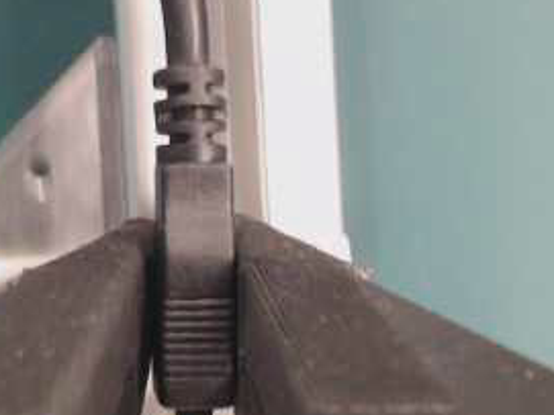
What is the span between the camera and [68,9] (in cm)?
20.0

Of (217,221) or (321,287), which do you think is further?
(217,221)

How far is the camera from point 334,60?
207 millimetres

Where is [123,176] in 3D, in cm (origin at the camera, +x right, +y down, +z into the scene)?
(-2.1, -0.4, 17.7)

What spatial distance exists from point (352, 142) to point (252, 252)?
0.072m

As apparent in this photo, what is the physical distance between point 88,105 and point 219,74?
1.16 inches

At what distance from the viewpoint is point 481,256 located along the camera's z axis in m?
0.213

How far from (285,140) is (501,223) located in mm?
51

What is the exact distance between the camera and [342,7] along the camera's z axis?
8.16 inches

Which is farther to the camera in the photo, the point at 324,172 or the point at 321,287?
the point at 324,172

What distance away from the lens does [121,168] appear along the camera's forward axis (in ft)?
0.581

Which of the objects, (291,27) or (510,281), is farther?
(510,281)

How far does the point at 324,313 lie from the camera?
4.31 inches

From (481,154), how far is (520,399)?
0.421ft

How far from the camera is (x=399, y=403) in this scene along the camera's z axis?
3.34 inches

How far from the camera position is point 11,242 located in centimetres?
17.6

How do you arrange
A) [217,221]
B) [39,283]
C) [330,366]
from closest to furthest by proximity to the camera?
[330,366] → [39,283] → [217,221]

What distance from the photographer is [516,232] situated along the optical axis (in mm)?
213

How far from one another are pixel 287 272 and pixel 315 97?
55mm

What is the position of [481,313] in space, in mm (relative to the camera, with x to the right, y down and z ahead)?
(33, 17, 213)

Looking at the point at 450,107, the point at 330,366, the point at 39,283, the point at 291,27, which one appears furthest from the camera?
the point at 450,107

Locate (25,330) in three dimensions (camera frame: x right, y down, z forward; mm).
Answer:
(-20, 10, 102)

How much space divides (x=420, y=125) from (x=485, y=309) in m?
0.031
